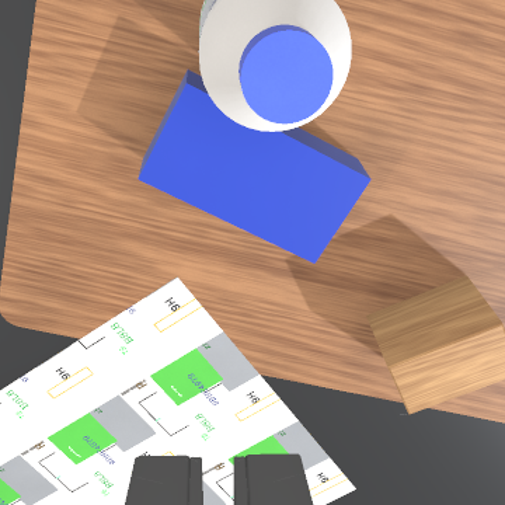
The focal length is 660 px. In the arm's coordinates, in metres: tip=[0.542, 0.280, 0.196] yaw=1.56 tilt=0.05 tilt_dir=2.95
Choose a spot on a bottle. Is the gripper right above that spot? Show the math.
Bottle: at (274, 59)
Spot straight below the gripper: (207, 122)
Gap right in the picture: about 0.022 m
Gap up in the picture: about 0.045 m
Picture right, in the arm's axes = (cos(yaw), sin(yaw)) = (cos(1.56), sin(1.56)) = (0.011, 1.000)
Picture up, in the arm's axes = (-sin(yaw), cos(yaw)) = (-1.000, 0.011)
Move = gap right * picture right + gap up * picture up = 0.022 * (0.011, 1.000) + 0.045 * (-1.000, 0.011) = (-0.045, 0.022) m
Goal = tip + move = (0.542, 0.280) + (-0.045, 0.022) = (0.497, 0.302) m
Distance to move = sqrt((-0.045)^2 + 0.022^2) = 0.050 m
Lined up (within 0.02 m)? 0.050 >= 0.02, so no
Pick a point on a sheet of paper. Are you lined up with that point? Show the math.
Sheet of paper: at (108, 420)
Spot straight below the gripper: (207, 122)
Gap right in the picture: about -0.070 m
Gap up in the picture: about -0.207 m
Picture right, in the arm's axes = (cos(yaw), sin(yaw)) = (cos(1.56), sin(1.56)) = (0.011, 1.000)
Picture up, in the arm's axes = (-sin(yaw), cos(yaw)) = (-1.000, 0.011)
Move = gap right * picture right + gap up * picture up = -0.070 * (0.011, 1.000) + (-0.207) * (-1.000, 0.011) = (0.206, -0.072) m
Goal = tip + move = (0.542, 0.280) + (0.206, -0.072) = (0.748, 0.208) m
Distance to move = sqrt(0.206^2 + (-0.072)^2) = 0.218 m
Lined up (within 0.02 m)? 0.218 >= 0.02, so no
